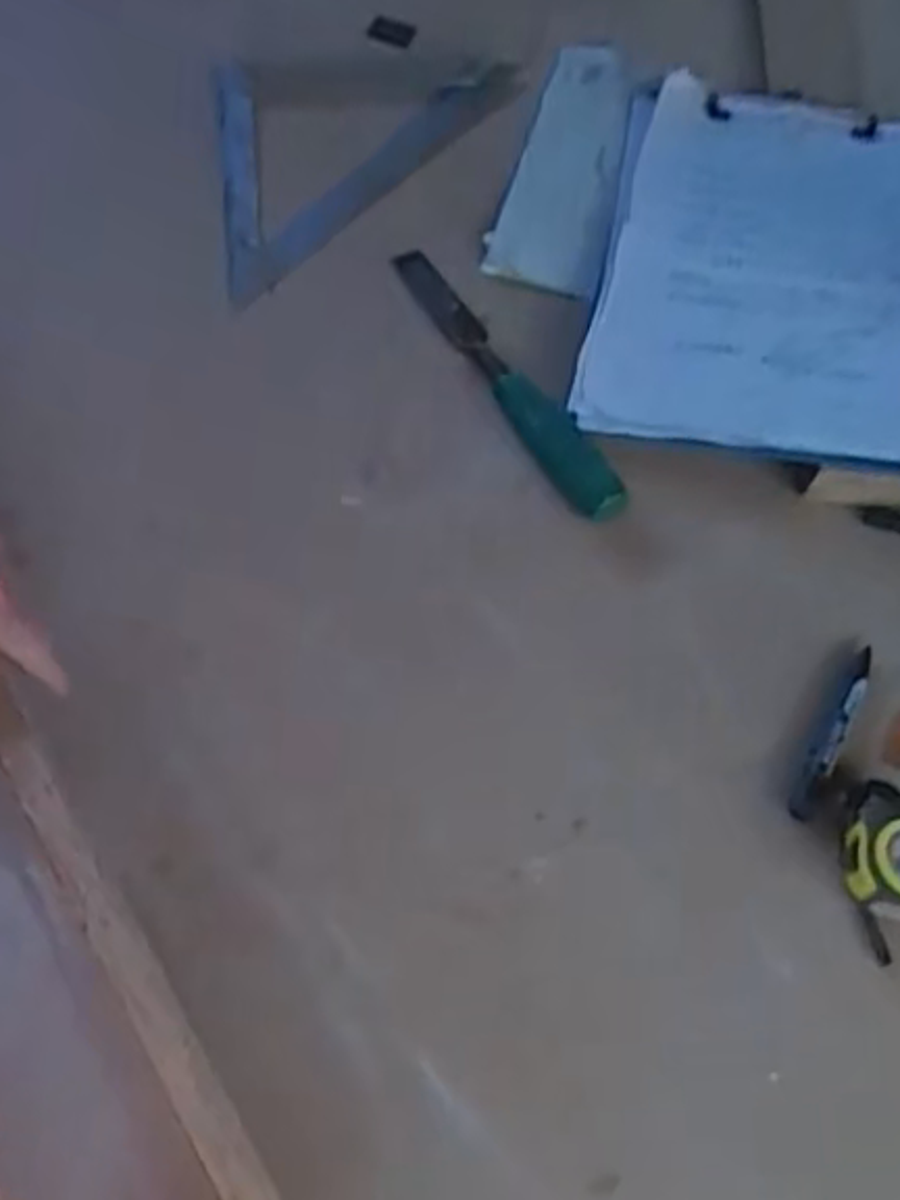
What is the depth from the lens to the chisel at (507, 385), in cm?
71.2
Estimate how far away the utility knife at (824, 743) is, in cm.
63.2
